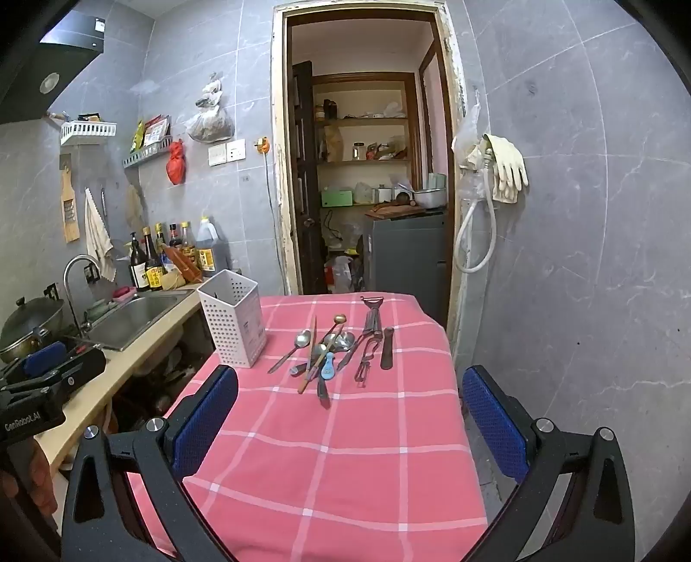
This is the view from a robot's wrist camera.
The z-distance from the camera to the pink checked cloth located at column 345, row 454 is 29 cm.
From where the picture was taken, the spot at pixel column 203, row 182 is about 95 cm away.
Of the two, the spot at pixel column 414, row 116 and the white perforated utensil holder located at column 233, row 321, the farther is the spot at pixel column 414, row 116.
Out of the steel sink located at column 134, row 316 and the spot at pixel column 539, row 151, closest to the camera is the spot at pixel column 539, row 151.
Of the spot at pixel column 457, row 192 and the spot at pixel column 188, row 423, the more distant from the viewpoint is the spot at pixel column 457, row 192.
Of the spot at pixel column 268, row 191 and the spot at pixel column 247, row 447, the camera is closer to the spot at pixel column 247, row 447.
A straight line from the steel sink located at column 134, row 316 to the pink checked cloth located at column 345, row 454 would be 104 cm long.
